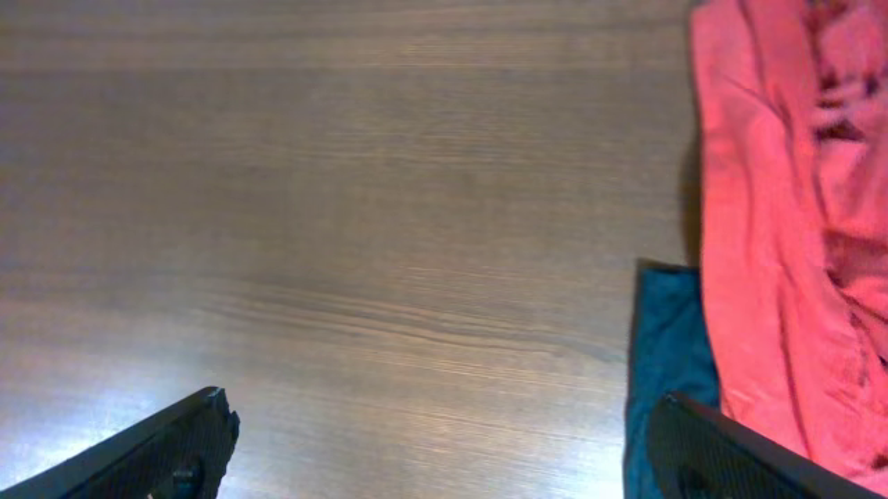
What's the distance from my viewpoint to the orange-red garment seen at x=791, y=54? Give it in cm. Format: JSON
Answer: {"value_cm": 35.6}
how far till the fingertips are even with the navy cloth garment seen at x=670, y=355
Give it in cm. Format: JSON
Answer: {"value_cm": 24.3}
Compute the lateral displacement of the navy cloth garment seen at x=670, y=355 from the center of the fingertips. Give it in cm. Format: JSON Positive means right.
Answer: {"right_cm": 19.8}
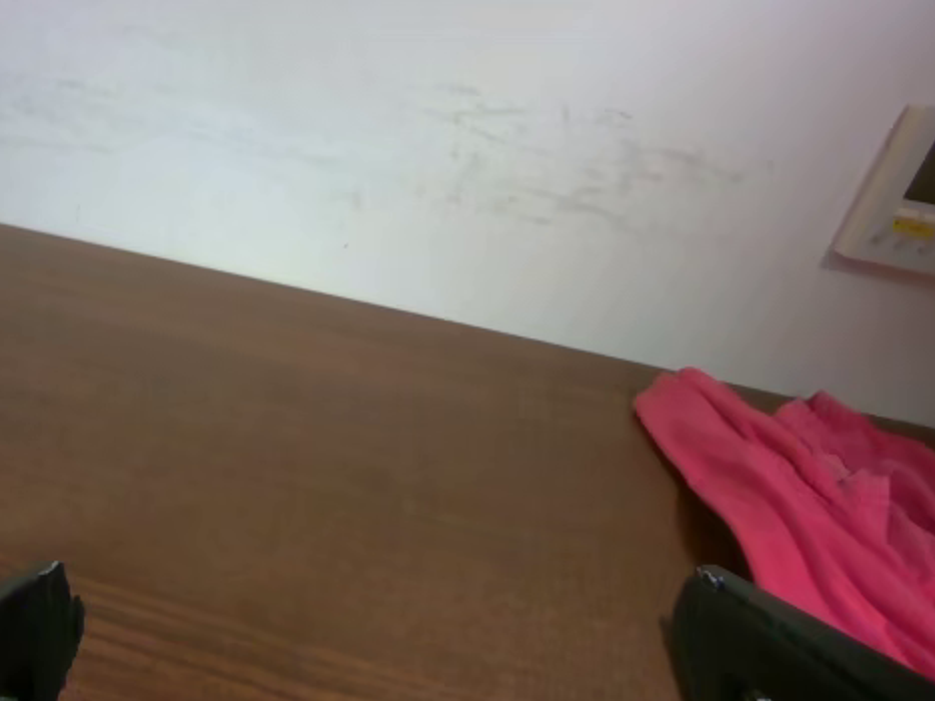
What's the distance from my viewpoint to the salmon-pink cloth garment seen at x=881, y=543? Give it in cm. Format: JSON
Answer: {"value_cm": 37.1}
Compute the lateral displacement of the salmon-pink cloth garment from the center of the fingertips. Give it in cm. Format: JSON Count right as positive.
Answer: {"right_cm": 29.1}
